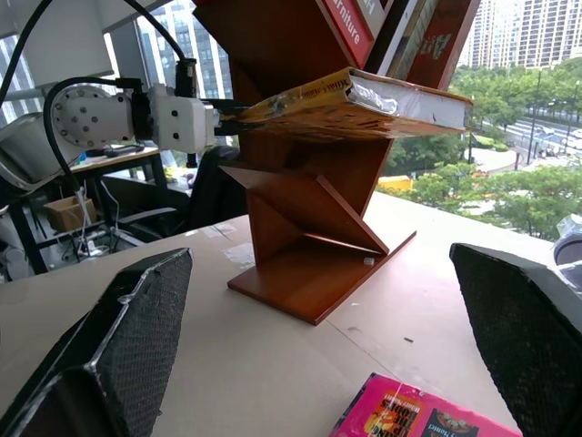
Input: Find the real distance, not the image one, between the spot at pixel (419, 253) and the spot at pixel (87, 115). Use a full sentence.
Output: The actual distance between the spot at pixel (419, 253) and the spot at pixel (87, 115) is close to 476 mm.
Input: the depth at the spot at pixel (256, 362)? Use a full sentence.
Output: The spot at pixel (256, 362) lies at roughly 377 mm from the camera.
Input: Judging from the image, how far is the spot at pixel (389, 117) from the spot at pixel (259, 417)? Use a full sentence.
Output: The 3D distance between the spot at pixel (389, 117) and the spot at pixel (259, 417) comes to 278 mm.
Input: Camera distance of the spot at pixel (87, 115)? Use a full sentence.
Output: The image puts the spot at pixel (87, 115) at a depth of 327 mm.
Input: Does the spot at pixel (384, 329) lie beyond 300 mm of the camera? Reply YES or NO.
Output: YES
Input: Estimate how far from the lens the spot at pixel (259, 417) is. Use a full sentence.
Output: Relative to the camera, the spot at pixel (259, 417) sits at a depth of 314 mm.
